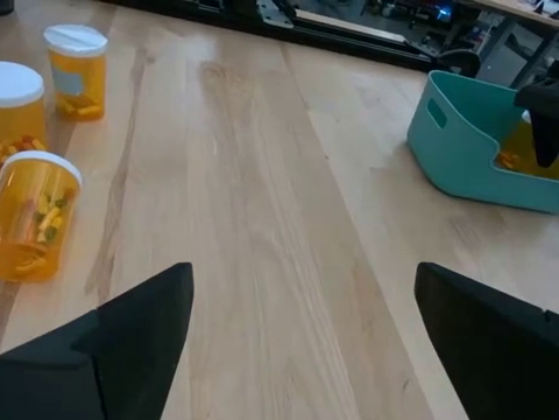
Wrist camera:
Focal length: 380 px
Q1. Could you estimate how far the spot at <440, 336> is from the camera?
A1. 9.4 cm.

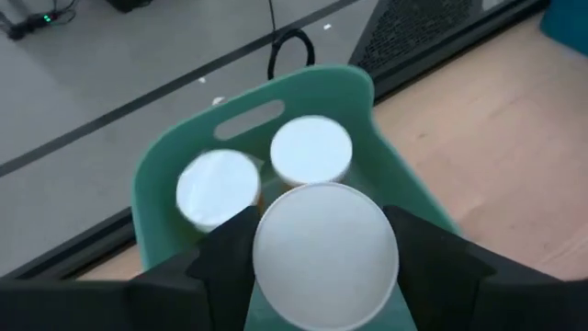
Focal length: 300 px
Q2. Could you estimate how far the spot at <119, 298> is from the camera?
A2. 3.6 cm.

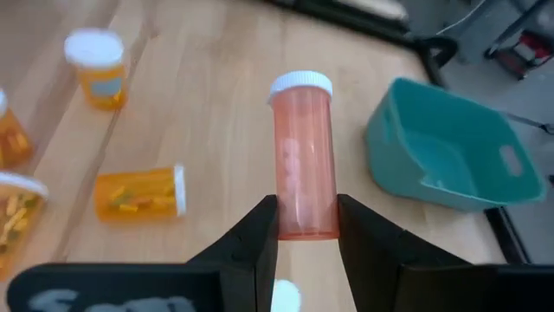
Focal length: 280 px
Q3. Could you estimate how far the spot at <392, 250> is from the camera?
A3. 6.3 cm.

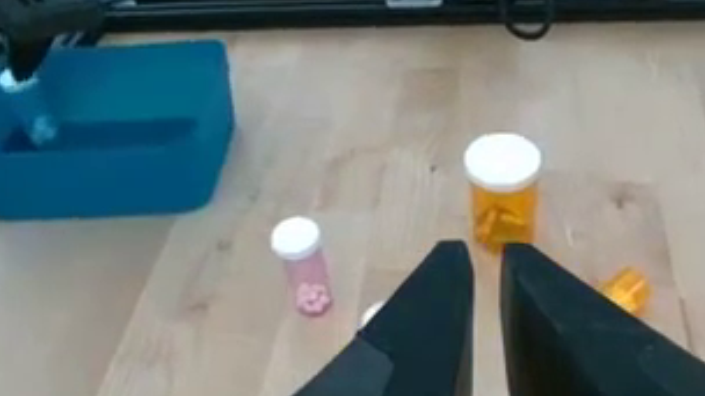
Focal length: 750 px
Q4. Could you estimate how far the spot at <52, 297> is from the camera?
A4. 49.9 cm.

